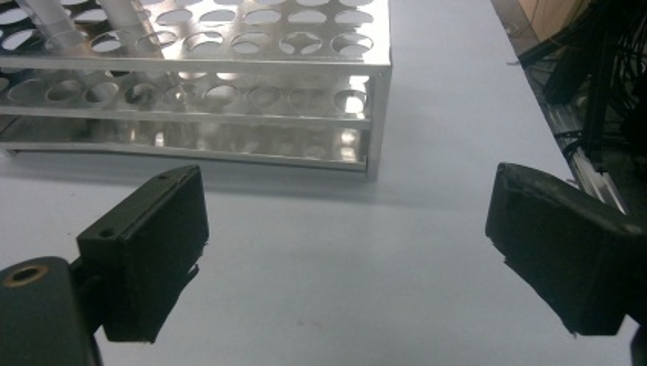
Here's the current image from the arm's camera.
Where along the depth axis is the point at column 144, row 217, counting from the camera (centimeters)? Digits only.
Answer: 6.9
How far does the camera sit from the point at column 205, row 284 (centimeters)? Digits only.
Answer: 15.7
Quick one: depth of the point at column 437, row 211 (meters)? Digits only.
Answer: 0.176
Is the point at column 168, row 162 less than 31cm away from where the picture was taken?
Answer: yes
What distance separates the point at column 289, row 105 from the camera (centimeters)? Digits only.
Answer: 16.4
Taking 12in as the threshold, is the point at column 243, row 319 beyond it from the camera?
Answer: no
